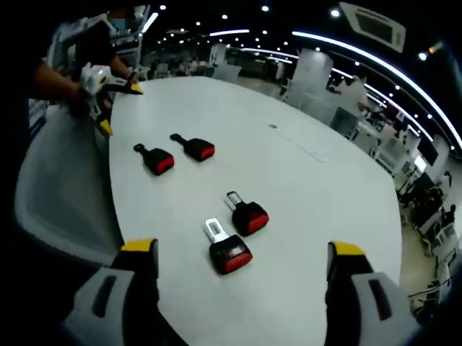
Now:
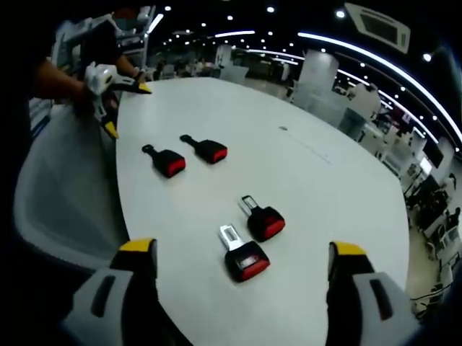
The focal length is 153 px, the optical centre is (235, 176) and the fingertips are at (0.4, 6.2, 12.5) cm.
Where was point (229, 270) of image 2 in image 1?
[214, 263]
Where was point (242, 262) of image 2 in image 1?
[225, 255]
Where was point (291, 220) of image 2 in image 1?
[276, 216]
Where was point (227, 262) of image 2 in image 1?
[211, 254]
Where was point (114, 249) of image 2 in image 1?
[108, 245]
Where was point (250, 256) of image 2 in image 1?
[234, 249]
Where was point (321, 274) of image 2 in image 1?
[308, 269]
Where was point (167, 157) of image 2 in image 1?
[156, 155]
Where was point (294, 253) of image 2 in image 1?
[279, 248]
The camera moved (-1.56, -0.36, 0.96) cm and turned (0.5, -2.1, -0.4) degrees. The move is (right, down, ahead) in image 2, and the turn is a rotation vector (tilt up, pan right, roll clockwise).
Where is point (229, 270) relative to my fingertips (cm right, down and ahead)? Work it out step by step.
Same point in image 1: (214, 263)
Lens distortion: too large to triangulate
Depth by eye ≈ 17.8 cm
Right of the camera ≈ -0.8 cm
Down from the camera ≈ 12.7 cm
Offset = (right, down, depth) - fingertips = (-0.8, 12.7, 17.8) - (0.4, 6.2, 12.5) = (-1.2, 6.5, 5.3) cm
Would the fingertips close on that exact spot? no
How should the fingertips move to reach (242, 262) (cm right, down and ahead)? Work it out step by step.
Same point in image 1: (225, 255)
Lens distortion: too large to triangulate
Depth by eye ≈ 17.1 cm
Right of the camera ≈ 0.9 cm
Down from the camera ≈ 10.9 cm
Offset = (right, down, depth) - fingertips = (0.9, 10.9, 17.1) - (0.4, 6.2, 12.5) = (0.5, 4.7, 4.6) cm
Would the fingertips close on that exact spot? no
